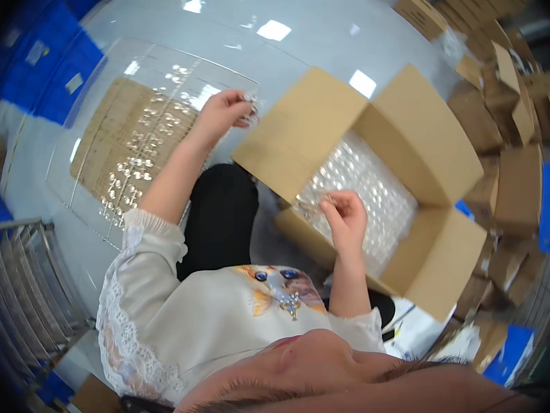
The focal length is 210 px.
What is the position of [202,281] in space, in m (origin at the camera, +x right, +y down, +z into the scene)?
(-0.101, 0.103, 0.269)

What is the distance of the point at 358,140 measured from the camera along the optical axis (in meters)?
0.595

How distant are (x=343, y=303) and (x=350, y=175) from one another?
373 mm

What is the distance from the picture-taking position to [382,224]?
616mm

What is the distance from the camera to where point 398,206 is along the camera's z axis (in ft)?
2.045

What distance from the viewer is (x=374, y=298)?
568mm

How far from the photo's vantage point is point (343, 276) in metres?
0.343

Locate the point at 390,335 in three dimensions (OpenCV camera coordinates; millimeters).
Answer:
(451, 513, 637)

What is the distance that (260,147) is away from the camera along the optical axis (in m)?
0.429

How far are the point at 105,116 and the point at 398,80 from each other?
2.545 ft

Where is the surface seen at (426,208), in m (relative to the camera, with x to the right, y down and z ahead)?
(0.516, 0.007, 0.592)

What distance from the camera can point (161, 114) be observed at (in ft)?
1.480

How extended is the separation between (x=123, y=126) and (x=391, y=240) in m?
0.880

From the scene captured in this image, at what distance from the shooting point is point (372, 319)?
36.4 centimetres

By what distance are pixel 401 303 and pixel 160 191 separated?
0.821 metres

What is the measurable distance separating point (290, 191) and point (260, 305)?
0.748 feet

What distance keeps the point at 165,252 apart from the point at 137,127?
366mm

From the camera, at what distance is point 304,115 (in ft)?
1.403
